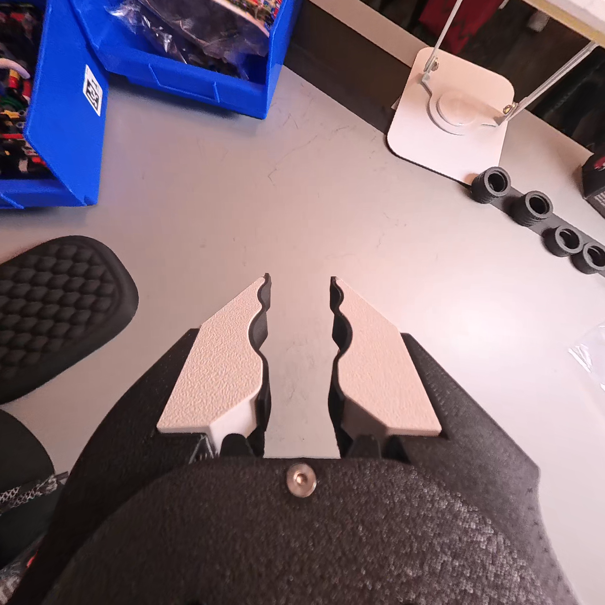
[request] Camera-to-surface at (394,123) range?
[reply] The depth at the surface at (394,123) is 36.9 centimeters.
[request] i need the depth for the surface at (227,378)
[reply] Along the camera's viewing axis, the surface at (227,378) is 7.5 centimeters out.
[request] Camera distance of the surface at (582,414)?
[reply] The camera is separated from the surface at (582,414) by 30.6 centimeters.
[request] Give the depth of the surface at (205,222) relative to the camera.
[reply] The surface at (205,222) is at a depth of 31.3 centimeters.
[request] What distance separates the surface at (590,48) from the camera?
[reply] Measured from the camera, the surface at (590,48) is 26.0 centimeters away.
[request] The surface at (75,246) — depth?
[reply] The estimated depth of the surface at (75,246) from the camera is 27.2 centimeters.
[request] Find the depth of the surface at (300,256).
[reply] The surface at (300,256) appears at a camera distance of 31.5 centimeters.
